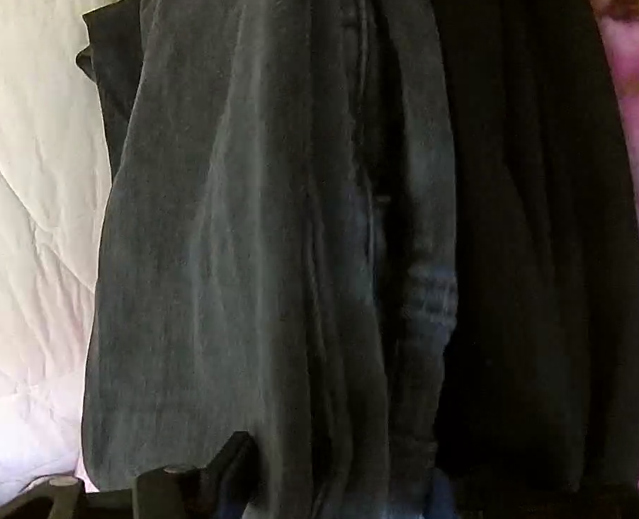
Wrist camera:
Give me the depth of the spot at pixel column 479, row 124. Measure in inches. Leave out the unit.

5

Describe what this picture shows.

A close view of dark clothing laid out on a white quilted surface, with pink fabric at the right and a black gripper at the bottom edge.

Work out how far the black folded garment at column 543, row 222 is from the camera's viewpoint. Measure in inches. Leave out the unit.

4

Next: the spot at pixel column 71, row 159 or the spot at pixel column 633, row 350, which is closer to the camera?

spot at pixel column 633, row 350

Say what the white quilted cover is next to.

The dark grey garment

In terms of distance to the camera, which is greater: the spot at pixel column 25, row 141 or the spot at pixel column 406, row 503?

spot at pixel column 25, row 141

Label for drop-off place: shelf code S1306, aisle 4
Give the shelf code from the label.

S1306

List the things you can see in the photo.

Dark grey and black garments, a white quilted cover, some pink fabric and part of a black gripper.

